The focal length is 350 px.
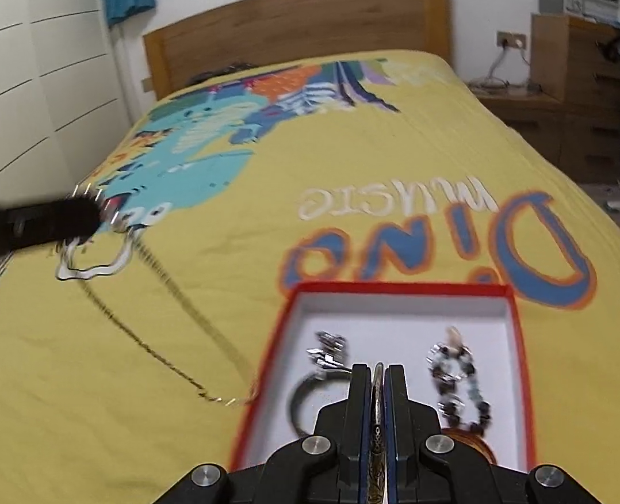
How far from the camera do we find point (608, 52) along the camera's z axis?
890mm

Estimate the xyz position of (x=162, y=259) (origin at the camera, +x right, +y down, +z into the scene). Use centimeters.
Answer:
(-22.0, 0.7, 49.5)

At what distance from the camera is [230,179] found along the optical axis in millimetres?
678

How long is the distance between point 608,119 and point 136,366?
1.895 m

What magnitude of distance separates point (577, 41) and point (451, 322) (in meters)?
1.533

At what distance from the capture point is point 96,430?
0.937 ft

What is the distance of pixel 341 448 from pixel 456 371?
224 mm

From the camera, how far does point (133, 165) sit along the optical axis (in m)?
0.982

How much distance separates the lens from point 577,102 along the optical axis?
115.1 centimetres

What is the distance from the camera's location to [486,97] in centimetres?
128.3

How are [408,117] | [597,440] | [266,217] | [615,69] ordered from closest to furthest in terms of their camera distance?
[597,440]
[266,217]
[408,117]
[615,69]

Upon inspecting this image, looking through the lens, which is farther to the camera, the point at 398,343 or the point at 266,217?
the point at 266,217

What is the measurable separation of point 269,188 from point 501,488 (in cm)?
58.1

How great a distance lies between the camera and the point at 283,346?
1.003 ft

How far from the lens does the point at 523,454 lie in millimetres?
181

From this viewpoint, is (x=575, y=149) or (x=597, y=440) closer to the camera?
(x=597, y=440)

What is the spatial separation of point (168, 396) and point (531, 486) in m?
0.325

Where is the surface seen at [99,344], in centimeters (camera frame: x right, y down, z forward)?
(-27.4, 10.8, 38.5)

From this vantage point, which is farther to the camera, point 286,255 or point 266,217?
point 266,217

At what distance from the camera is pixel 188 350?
1.130 ft

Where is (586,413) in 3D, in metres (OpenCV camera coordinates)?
(0.211, 0.125, 0.193)

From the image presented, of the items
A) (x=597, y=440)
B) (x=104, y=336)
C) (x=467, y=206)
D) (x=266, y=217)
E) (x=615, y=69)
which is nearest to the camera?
(x=597, y=440)

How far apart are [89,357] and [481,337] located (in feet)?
1.462
